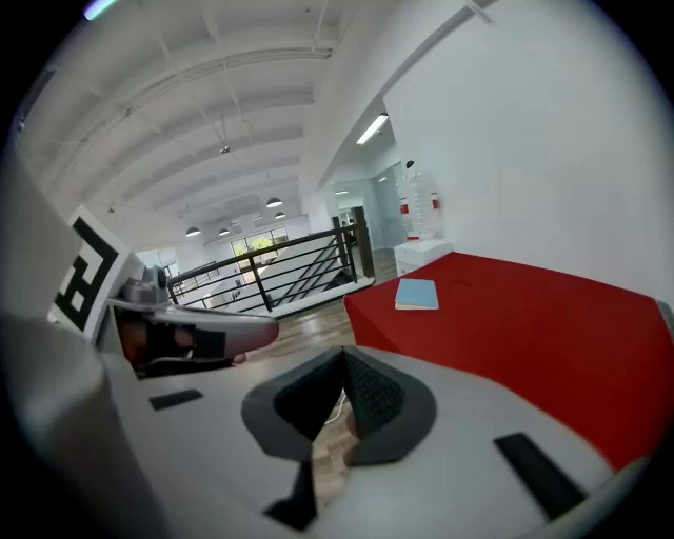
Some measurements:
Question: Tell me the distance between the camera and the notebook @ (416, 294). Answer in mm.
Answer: I'd say 570 mm.

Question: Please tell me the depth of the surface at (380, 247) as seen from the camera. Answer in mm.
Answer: That's 5347 mm.

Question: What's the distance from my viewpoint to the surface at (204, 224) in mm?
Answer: Depth: 4954 mm.

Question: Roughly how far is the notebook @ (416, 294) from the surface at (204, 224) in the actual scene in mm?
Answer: 7247 mm

